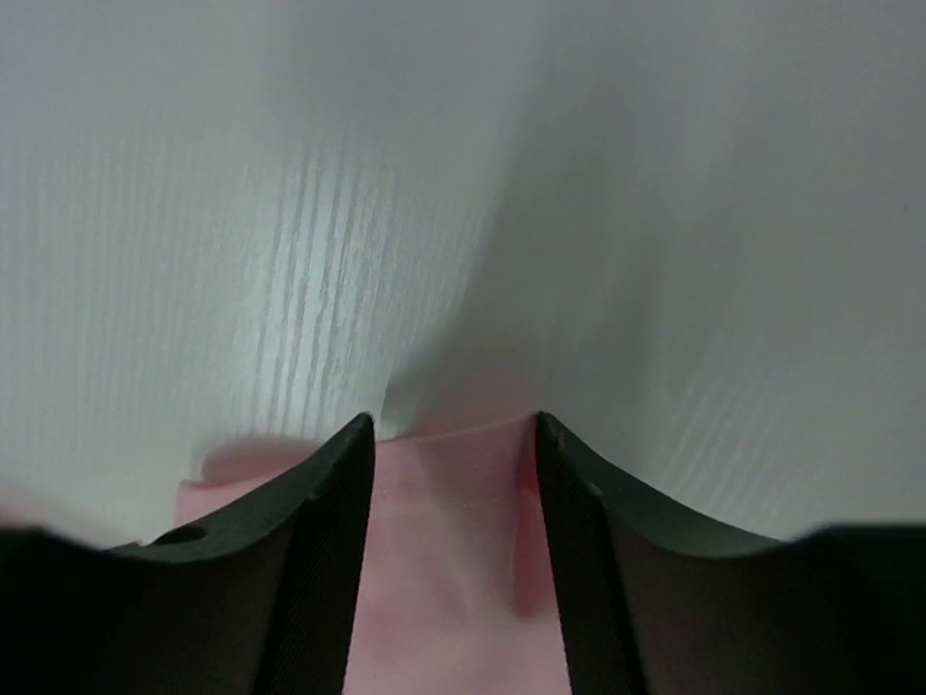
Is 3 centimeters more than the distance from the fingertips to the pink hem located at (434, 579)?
No.

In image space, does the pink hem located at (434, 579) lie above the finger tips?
No.

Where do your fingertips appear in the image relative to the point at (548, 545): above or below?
Above.

